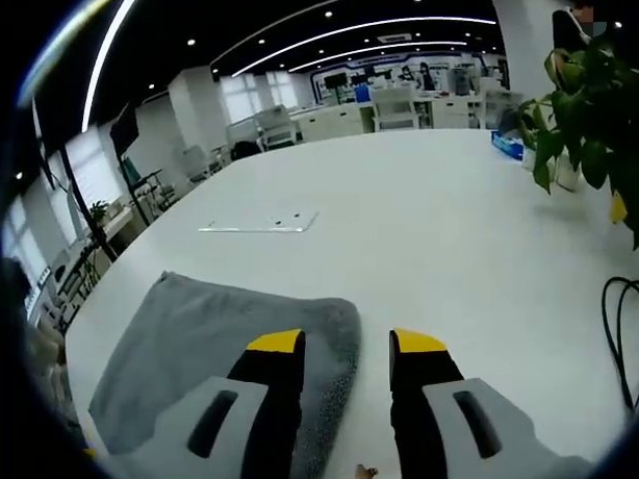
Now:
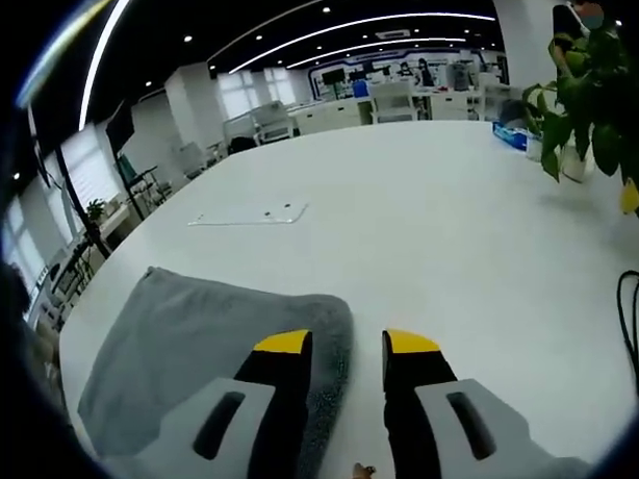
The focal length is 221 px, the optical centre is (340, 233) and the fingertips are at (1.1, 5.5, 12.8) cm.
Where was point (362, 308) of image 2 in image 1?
[369, 311]
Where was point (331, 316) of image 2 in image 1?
[343, 316]
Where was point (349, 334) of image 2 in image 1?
[357, 334]
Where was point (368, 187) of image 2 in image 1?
[373, 198]
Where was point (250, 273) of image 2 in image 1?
[265, 279]
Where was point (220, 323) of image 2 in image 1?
[239, 326]
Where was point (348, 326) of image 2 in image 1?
[356, 326]
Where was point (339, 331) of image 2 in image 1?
[349, 331]
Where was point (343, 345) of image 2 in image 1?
[352, 344]
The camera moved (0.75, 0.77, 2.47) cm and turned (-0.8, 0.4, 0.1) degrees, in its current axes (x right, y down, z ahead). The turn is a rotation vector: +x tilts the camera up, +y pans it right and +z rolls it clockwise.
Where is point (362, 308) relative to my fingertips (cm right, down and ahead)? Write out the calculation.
In image 1: (369, 311)
Lens distortion: small
With the camera's turn undone = (369, 311) rotated by (0.8, -0.4, -0.1) degrees = (367, 307)
Shift in x = 367 - 362 = 5 px, too small to triangulate
Depth by eye ≈ 16.8 cm
Right of the camera ≈ 1.8 cm
Down from the camera ≈ 6.0 cm
Offset = (right, down, depth) - fingertips = (1.8, 6.0, 16.8) - (1.1, 5.5, 12.8) = (0.7, 0.5, 4.0) cm
Would closing now pinch that exact spot? no
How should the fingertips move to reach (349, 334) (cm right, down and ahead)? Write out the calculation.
In image 1: (357, 334)
Lens distortion: small
With the camera's turn undone = (357, 334) rotated by (0.8, -0.4, -0.1) degrees = (356, 330)
Shift in x = 356 - 349 = 7 px, too small to triangulate
Depth by eye ≈ 14.8 cm
Right of the camera ≈ 0.6 cm
Down from the camera ≈ 7.4 cm
Offset = (right, down, depth) - fingertips = (0.6, 7.4, 14.8) - (1.1, 5.5, 12.8) = (-0.5, 1.9, 2.0) cm
Would closing now pinch that exact spot? no
